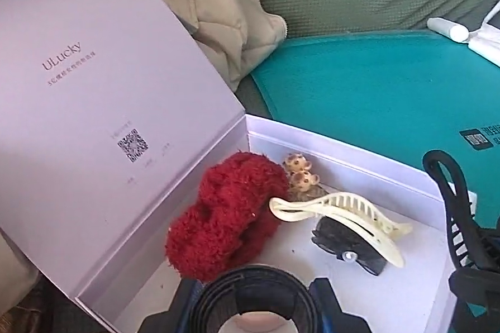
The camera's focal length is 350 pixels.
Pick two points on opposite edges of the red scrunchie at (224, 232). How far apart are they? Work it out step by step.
True span ≈ 5.8 cm
Edge pixels: (197, 199), (265, 242)
Span in the image = √((265 − 197)² + (242 − 199)²) = 80 px
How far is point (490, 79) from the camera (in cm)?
47.3
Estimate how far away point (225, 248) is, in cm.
22.3
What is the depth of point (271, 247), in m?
0.285
